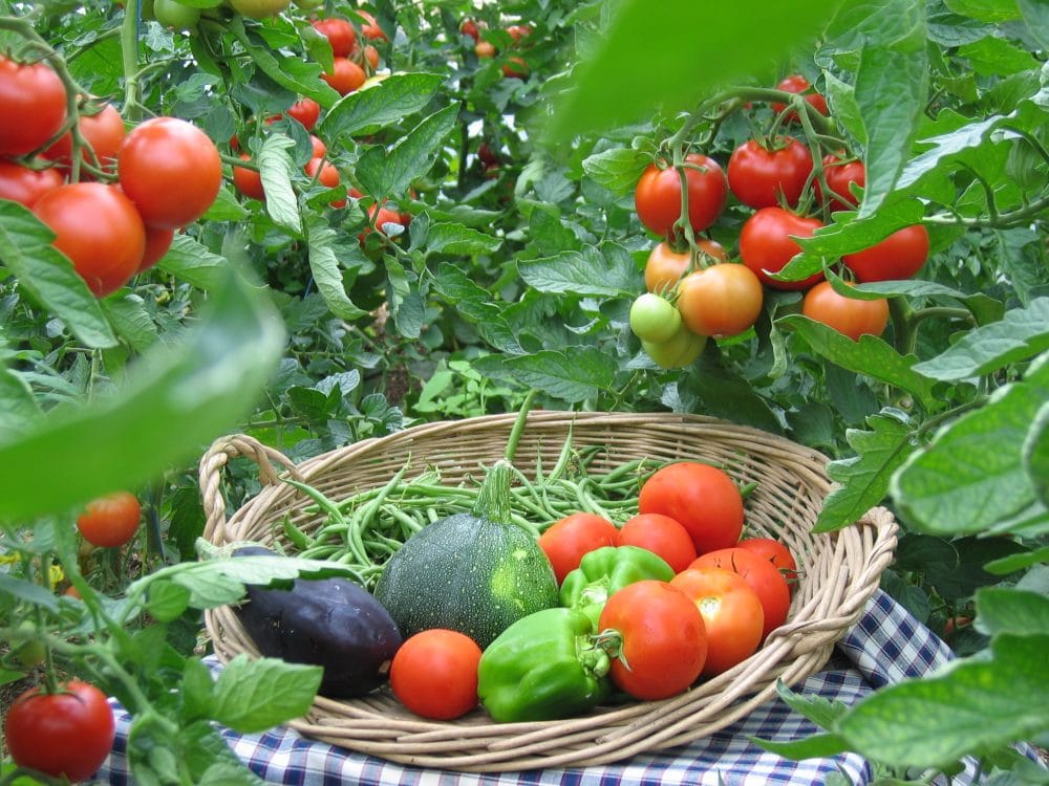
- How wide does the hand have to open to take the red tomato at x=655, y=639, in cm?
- Something like 7.3 centimetres.
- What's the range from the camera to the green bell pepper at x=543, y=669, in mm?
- About 1010 millimetres.
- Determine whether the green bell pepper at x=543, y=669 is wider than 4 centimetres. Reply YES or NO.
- YES.
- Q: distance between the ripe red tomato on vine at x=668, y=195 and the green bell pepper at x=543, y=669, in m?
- It's about 0.367 metres.
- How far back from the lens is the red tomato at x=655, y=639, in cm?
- The depth is 98.8 centimetres.
